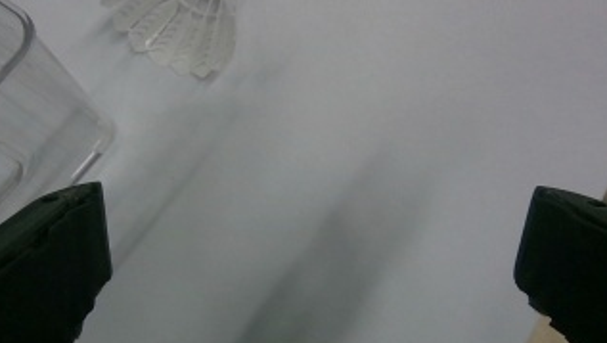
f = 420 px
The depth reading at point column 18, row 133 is 13.1 centimetres.
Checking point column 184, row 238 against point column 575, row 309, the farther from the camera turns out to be point column 184, row 238.
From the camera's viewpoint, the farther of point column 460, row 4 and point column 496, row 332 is point column 460, row 4.
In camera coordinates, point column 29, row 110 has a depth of 12.9 centimetres.
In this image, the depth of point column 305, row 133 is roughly 19.7 centimetres.
